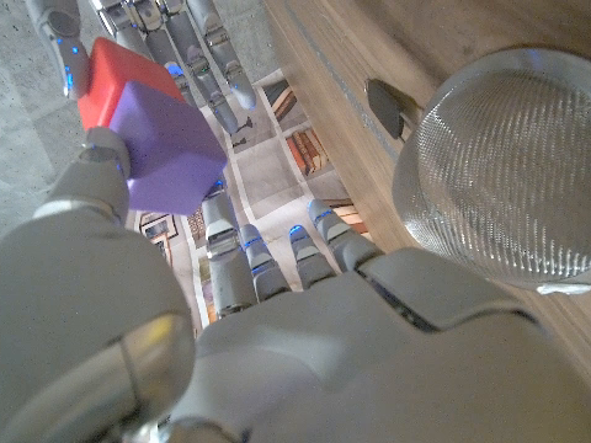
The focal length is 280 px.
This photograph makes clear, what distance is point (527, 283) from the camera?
175 millimetres

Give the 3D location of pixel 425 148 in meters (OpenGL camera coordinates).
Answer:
(0.077, 0.040, -0.176)

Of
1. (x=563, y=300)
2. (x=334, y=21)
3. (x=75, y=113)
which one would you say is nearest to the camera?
(x=563, y=300)

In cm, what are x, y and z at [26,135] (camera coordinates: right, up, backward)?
(-78.1, 22.8, -73.4)

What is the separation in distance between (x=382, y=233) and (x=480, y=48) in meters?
0.340

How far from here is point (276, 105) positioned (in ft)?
2.692

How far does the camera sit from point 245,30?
2.446 ft

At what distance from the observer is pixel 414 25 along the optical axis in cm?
23.1

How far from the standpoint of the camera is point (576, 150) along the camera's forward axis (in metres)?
0.136

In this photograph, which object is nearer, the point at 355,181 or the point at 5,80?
the point at 355,181

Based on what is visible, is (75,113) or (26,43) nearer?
(26,43)

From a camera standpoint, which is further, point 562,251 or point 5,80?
point 5,80

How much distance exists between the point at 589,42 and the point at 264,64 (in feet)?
2.692

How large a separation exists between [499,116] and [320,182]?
1.666ft

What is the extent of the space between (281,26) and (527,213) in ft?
2.125

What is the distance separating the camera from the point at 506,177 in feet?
0.492

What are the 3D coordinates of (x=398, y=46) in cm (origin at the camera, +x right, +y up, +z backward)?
(9.0, 14.5, -26.1)

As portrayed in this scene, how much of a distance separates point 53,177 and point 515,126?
3.838 feet

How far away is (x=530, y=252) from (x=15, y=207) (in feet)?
4.388

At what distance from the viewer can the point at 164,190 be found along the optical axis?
0.404ft

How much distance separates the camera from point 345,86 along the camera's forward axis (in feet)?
1.357

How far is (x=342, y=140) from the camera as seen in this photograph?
519mm

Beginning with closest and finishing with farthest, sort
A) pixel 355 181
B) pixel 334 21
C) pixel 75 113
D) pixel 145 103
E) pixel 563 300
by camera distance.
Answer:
pixel 145 103
pixel 563 300
pixel 334 21
pixel 355 181
pixel 75 113
